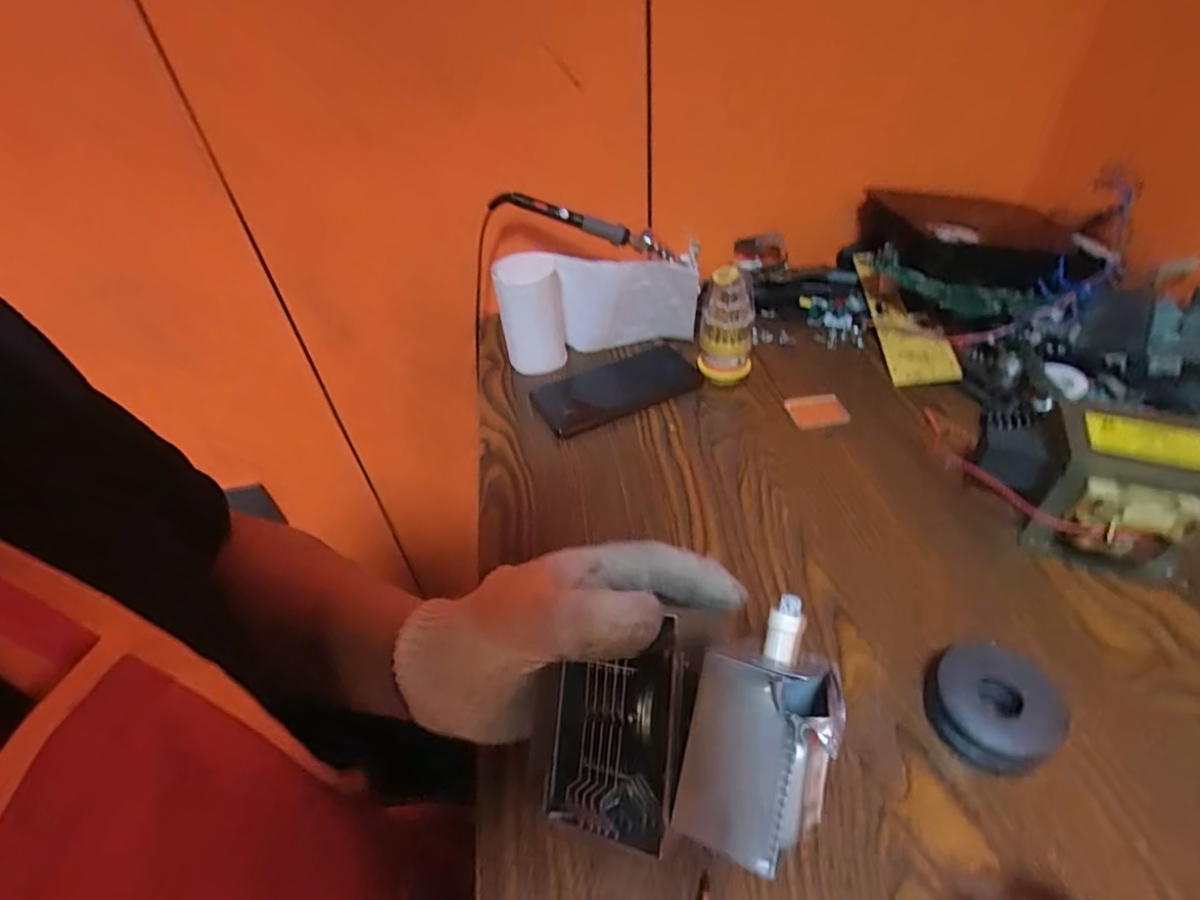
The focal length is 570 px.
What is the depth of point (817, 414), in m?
0.518
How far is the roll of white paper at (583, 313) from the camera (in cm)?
60.7
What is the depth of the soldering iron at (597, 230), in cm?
61.2
